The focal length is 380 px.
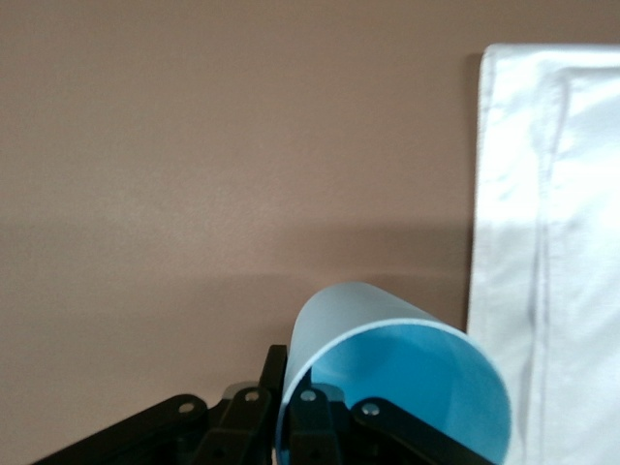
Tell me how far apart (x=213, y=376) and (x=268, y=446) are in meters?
0.150

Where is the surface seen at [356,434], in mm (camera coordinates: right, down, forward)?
(12, 57, 108)

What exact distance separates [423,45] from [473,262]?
0.478 feet

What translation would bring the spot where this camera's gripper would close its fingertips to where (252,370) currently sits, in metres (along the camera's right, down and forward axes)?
(-0.030, 0.027, 0.086)

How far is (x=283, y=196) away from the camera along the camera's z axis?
0.248 meters

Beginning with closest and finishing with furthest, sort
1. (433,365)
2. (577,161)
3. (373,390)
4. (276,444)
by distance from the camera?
1. (276,444)
2. (433,365)
3. (373,390)
4. (577,161)

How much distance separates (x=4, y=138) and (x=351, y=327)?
0.274 meters

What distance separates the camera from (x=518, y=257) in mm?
242

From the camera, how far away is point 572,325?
242 mm

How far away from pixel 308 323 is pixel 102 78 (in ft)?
0.719

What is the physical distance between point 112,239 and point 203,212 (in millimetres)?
65

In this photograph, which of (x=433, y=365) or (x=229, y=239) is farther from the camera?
(x=229, y=239)

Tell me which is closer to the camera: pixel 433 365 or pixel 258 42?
pixel 433 365

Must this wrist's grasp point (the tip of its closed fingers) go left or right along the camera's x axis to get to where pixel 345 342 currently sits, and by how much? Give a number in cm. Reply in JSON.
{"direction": "right", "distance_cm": 2.8}

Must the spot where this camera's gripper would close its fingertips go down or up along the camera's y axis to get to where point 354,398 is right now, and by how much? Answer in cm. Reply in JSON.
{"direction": "down", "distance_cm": 2.3}

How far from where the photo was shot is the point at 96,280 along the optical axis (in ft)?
0.827

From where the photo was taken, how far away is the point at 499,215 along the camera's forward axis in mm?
242

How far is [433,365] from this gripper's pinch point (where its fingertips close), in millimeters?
68

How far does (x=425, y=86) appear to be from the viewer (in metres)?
0.244

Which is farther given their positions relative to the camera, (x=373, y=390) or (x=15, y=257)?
(x=15, y=257)

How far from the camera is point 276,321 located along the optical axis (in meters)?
0.249

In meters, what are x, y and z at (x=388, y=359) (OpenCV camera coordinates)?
(0.040, 0.066, 0.200)

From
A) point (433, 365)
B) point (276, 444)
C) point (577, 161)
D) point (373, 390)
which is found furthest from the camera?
point (577, 161)

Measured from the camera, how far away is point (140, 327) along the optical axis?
0.252 meters

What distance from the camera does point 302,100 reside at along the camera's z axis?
0.247 m

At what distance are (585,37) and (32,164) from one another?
1.230 feet

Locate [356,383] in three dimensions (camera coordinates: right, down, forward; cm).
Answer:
(2.3, 7.9, 20.1)
